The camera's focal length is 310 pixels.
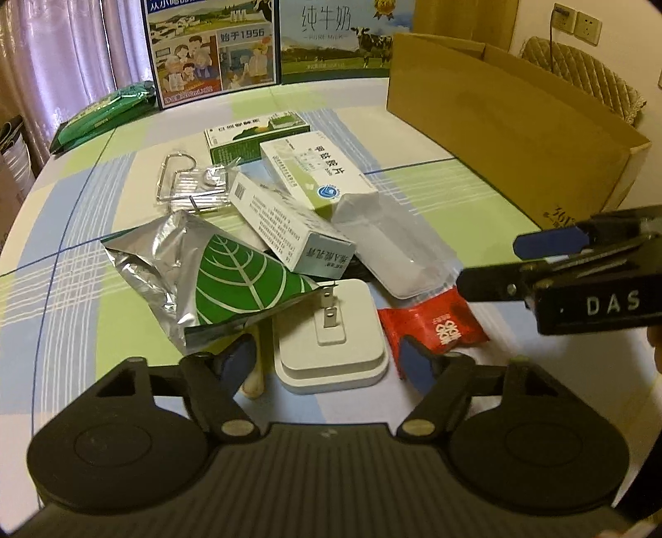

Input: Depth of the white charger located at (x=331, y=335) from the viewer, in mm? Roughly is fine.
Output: 160 mm
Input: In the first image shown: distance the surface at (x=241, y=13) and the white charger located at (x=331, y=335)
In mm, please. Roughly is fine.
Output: 515 mm
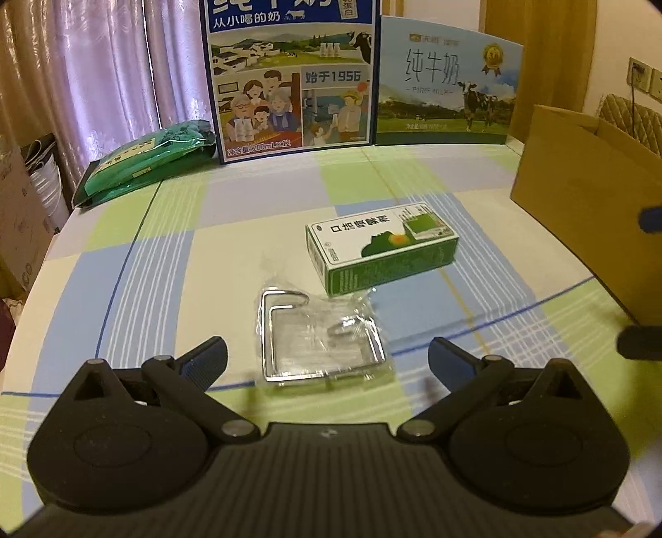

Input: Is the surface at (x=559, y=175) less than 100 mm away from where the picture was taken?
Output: no
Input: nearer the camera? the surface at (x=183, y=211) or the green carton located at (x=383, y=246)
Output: the green carton located at (x=383, y=246)
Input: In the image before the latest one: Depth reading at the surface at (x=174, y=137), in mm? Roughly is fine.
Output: 367 mm
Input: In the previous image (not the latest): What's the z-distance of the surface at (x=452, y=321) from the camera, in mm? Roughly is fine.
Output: 180 mm
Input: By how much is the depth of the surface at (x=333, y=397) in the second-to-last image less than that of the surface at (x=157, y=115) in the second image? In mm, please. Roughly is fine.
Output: 863 mm
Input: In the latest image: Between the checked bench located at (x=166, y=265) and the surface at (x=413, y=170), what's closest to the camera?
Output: the checked bench located at (x=166, y=265)
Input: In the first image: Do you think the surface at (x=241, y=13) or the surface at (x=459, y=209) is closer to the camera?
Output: the surface at (x=459, y=209)
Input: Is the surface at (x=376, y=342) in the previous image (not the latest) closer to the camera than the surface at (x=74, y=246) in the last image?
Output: yes
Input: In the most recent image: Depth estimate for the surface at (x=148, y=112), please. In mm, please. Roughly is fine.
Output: 1003 mm
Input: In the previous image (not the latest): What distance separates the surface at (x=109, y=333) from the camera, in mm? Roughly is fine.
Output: 184 mm
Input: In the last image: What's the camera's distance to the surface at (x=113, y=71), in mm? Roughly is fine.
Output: 838 mm
